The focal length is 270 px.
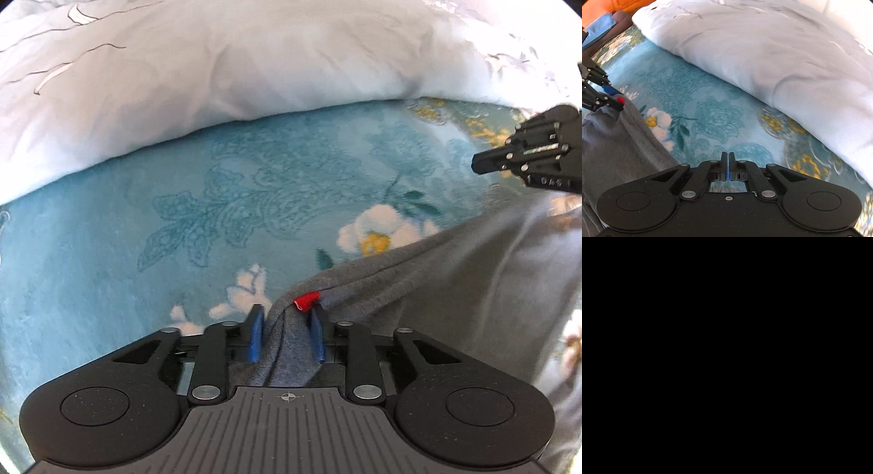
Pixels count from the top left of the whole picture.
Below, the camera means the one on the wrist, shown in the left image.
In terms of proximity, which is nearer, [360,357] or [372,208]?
[360,357]

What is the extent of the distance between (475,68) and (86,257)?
1.622ft

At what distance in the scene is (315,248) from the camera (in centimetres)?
19.8

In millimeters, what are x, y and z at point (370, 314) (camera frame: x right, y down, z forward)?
(49, 41, 158)

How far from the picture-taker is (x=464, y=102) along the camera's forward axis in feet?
0.960

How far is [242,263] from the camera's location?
189mm

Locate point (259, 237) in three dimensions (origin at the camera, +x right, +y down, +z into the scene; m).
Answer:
(-0.023, -0.006, 0.196)

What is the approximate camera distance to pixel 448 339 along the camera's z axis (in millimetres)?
165

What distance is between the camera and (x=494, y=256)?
0.594 ft

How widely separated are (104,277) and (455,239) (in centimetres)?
26.7

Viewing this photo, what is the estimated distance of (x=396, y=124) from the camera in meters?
0.252

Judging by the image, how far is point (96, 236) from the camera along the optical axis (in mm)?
181

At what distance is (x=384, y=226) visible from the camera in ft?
0.686

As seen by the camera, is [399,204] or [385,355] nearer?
[385,355]

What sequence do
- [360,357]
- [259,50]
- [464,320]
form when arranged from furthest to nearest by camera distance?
[259,50], [464,320], [360,357]

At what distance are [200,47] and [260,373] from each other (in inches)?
11.13

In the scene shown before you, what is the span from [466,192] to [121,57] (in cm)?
39.4

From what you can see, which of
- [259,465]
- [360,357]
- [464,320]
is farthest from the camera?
[464,320]

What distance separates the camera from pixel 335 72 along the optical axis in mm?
215

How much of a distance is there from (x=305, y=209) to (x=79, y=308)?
19.5 centimetres

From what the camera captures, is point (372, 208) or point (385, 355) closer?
point (385, 355)

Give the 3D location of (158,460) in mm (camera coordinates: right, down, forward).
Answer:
(-25, 41, 35)

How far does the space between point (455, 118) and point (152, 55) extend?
1.185ft
